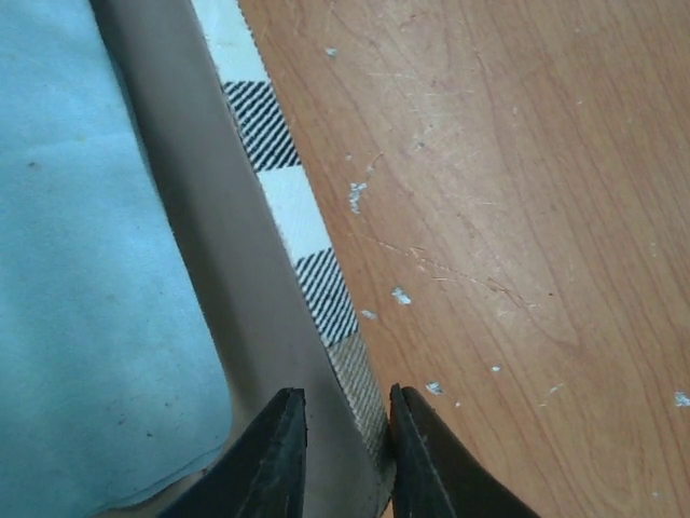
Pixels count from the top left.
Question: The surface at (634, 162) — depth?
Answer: Depth: 14.2 cm.

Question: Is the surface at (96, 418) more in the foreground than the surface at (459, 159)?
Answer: Yes.

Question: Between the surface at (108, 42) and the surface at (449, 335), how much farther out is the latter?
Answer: by 2.3 cm

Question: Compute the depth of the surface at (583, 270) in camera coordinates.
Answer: Roughly 13.8 cm from the viewpoint.

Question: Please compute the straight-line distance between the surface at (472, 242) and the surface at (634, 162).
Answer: It comes to 6.5 cm.

